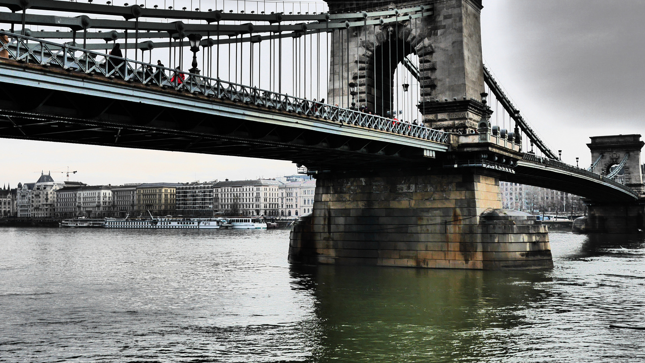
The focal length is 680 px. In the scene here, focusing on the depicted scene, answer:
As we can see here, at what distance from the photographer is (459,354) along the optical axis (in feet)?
59.6

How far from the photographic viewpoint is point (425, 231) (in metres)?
38.0

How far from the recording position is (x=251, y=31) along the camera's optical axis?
3147 centimetres

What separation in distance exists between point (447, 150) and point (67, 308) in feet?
69.6

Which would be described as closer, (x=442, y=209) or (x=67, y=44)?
(x=67, y=44)

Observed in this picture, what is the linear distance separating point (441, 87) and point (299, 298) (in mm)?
18433

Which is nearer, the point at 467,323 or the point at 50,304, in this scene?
the point at 467,323

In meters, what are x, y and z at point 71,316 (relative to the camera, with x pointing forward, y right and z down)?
(24.29, -8.94, 4.81)

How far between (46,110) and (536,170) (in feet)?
134

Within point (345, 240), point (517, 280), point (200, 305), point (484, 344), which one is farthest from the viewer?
point (345, 240)

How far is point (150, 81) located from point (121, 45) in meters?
8.04

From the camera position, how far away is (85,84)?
822 inches

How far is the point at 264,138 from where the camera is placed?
29877mm

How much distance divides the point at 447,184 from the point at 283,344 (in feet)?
70.5

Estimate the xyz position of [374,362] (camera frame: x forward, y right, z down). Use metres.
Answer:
(17.25, 1.29, 4.53)

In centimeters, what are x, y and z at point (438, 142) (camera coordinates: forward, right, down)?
(3682, 624, -210)

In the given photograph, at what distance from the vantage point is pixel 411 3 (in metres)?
41.6

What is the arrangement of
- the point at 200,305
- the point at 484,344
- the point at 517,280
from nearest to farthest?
the point at 484,344
the point at 200,305
the point at 517,280

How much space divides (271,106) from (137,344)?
39.6 ft

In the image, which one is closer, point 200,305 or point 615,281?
point 200,305

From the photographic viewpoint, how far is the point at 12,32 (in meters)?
18.9

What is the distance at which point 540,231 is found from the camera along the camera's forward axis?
38.9 meters

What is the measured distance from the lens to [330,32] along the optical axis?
43.4m
